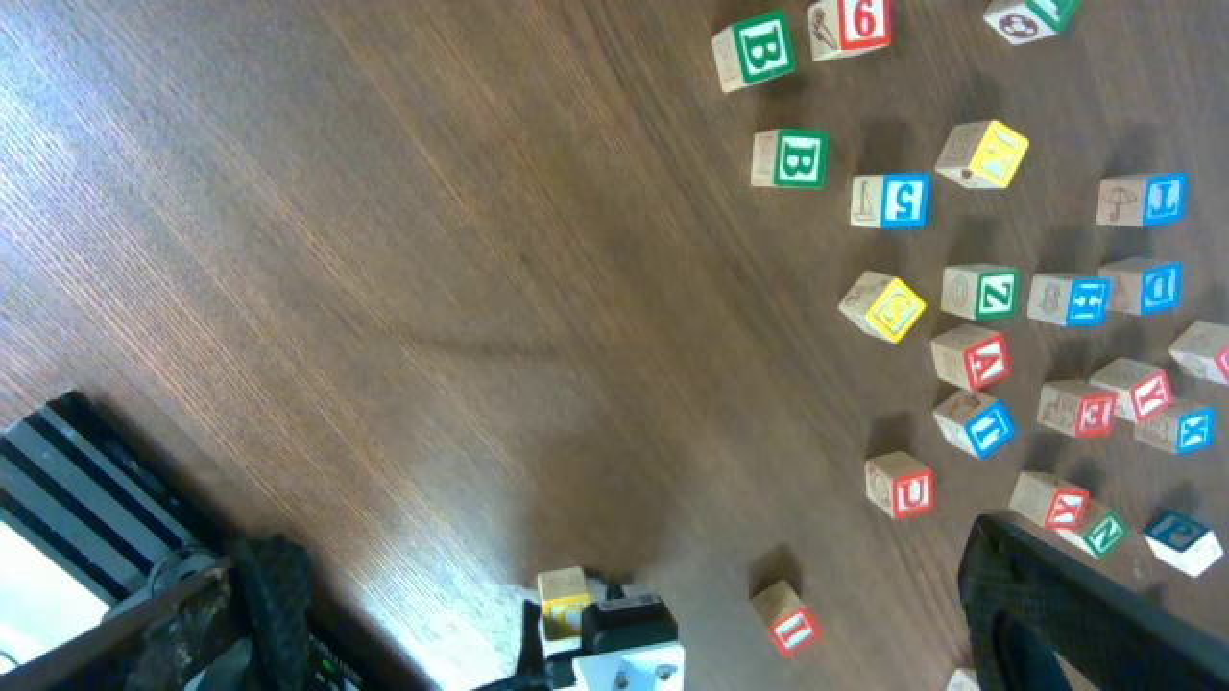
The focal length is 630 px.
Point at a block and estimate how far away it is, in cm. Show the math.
Location: (880, 306)
Edges: (854, 284), (910, 327)
Size in the image = sqrt((910 - 854)^2 + (327 - 284)^2) = 71 px
Actual size ≈ 4.2 cm
Depth = focal length * actual size / size in the image = 630 * 4.2 / 71 = 37.3 cm
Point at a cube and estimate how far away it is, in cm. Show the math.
Location: (753, 48)
Edges: (716, 62), (790, 41)
Size in the image = sqrt((790 - 716)^2 + (62 - 41)^2) = 77 px
Actual size ≈ 3.9 cm
Depth = focal length * actual size / size in the image = 630 * 3.9 / 77 = 31.9 cm
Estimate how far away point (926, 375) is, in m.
0.423
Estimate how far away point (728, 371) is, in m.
0.392
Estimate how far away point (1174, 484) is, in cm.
49.8
